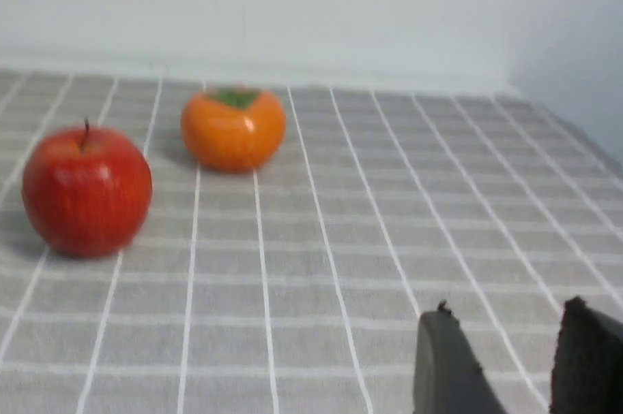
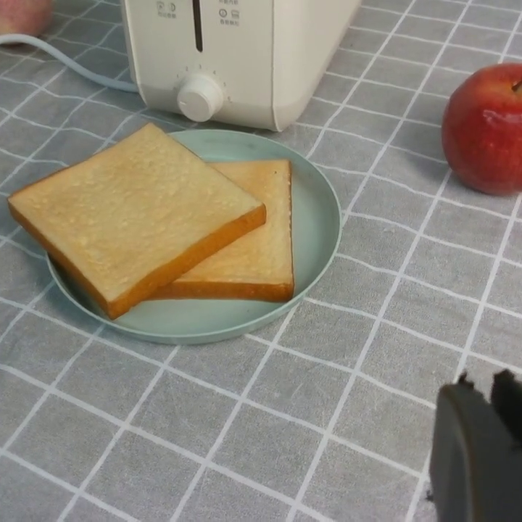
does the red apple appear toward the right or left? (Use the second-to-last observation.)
left
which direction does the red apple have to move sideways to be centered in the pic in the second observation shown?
left
